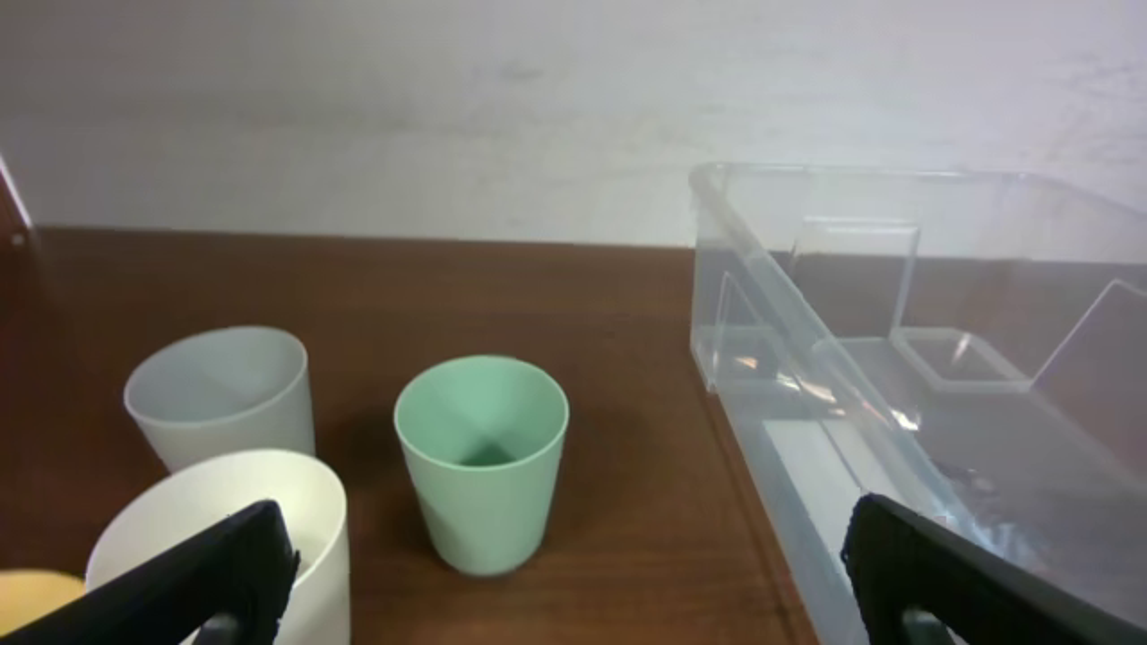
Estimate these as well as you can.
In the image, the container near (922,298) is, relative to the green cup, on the right.
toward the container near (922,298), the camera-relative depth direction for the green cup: farther
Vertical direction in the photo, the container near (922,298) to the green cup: down.
